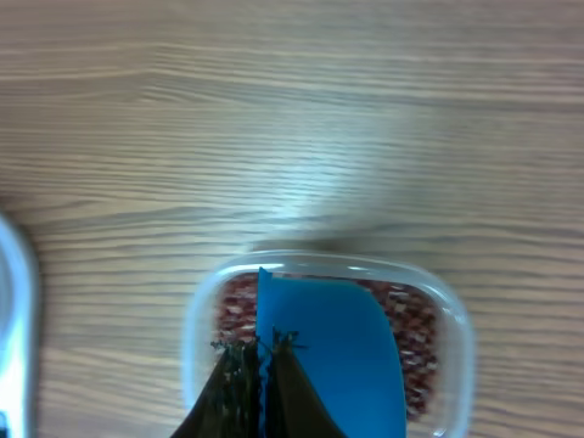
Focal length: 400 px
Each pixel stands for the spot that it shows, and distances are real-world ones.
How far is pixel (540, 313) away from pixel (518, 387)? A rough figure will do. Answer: 54 mm.
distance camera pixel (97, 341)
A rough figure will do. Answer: 305 mm.
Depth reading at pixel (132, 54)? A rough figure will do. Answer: 296 mm.
